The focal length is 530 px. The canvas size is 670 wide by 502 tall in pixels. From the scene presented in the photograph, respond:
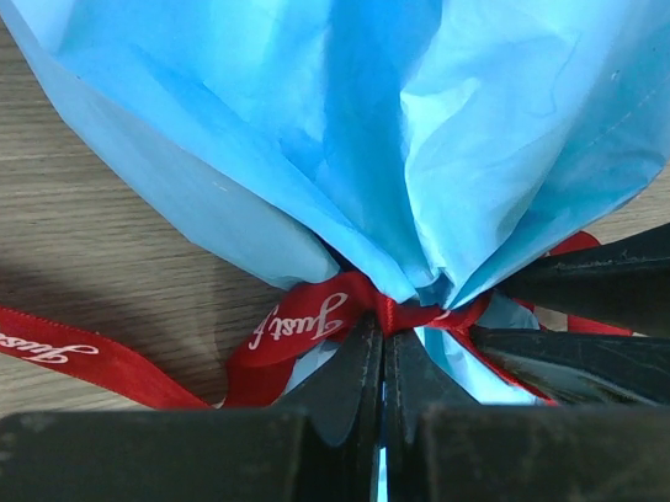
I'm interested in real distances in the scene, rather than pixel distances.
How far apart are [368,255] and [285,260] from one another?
0.024m

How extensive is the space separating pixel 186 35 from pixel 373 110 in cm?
4.5

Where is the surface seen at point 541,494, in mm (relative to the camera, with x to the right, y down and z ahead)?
(12, 14, 29)

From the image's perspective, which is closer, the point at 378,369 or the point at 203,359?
the point at 378,369

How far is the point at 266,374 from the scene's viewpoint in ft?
0.529

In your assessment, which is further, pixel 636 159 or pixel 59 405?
pixel 59 405

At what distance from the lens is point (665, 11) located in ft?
0.452

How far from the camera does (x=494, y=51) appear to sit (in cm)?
11.1

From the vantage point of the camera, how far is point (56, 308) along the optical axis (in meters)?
0.163

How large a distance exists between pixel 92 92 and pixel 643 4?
14.0cm

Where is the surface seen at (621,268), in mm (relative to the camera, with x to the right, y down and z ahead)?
(75, 5, 131)

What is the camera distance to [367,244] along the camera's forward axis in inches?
4.92

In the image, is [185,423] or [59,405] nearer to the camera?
[185,423]

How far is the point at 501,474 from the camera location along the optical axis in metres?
0.030

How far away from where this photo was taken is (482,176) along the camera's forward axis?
0.124 metres

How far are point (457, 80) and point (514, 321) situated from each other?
8.8 centimetres

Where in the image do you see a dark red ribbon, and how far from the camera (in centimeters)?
(299, 320), 14.6 centimeters

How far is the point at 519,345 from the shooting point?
0.470 ft
